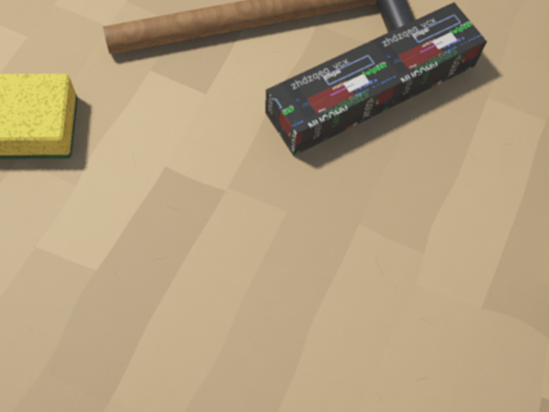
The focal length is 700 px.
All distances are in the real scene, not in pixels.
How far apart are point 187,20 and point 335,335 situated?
0.302 metres

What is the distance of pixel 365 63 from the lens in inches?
23.06

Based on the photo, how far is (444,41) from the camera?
59.8cm

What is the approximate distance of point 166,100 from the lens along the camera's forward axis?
60.9cm

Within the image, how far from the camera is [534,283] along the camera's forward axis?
0.551 meters

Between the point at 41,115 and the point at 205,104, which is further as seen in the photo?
the point at 205,104

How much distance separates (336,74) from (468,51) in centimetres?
11.8

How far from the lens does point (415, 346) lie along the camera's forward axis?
52.7cm

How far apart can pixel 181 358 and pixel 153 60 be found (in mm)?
269

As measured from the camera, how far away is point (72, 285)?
1.764 ft

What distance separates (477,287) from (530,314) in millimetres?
45

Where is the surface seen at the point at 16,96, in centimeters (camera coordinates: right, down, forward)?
(-20.9, -8.8, 56.5)

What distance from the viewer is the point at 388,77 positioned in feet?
1.905

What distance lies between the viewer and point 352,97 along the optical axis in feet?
1.875

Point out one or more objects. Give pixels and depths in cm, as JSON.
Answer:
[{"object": "box", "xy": [372, 77], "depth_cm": 58.0}]

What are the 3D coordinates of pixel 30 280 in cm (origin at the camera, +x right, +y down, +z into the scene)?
(-18.9, 5.8, 53.8)

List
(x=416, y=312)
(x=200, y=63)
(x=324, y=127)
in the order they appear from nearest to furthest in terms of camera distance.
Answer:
1. (x=416, y=312)
2. (x=324, y=127)
3. (x=200, y=63)

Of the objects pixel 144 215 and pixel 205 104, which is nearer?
pixel 144 215
